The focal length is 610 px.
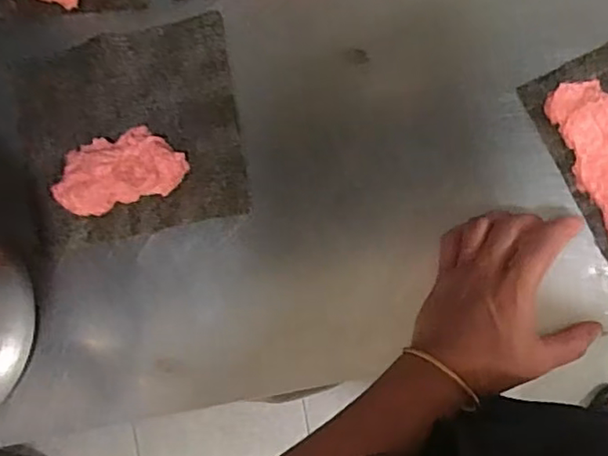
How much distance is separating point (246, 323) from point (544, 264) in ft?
0.872

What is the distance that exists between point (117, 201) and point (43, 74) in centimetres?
14.4

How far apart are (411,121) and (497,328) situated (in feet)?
0.644

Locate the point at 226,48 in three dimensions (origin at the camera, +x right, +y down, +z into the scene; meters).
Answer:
(-0.064, -0.155, 0.574)

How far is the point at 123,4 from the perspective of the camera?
60.9cm

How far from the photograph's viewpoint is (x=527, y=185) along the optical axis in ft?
1.598

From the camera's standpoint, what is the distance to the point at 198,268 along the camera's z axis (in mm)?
562

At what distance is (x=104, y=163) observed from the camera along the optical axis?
558 millimetres

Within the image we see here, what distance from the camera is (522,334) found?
407 mm

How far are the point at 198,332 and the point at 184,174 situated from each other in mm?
140

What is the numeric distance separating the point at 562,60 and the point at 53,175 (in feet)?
1.475

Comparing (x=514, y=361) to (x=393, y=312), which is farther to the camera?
(x=393, y=312)

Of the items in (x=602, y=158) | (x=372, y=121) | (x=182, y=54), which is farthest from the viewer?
(x=182, y=54)

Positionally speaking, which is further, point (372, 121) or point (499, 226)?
point (372, 121)

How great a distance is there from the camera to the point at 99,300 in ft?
1.908

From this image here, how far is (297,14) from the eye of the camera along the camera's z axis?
21.73 inches

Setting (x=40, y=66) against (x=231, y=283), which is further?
(x=40, y=66)

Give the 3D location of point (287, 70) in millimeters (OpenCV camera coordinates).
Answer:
(-10, -132, 546)

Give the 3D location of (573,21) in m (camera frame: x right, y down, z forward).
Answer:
(0.229, -0.175, 0.507)

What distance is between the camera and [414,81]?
0.521 meters

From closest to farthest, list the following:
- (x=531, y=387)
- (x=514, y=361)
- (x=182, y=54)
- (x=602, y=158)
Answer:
(x=514, y=361) < (x=602, y=158) < (x=182, y=54) < (x=531, y=387)

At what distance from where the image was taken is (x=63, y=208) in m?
0.578

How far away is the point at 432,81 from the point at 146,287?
31.2cm
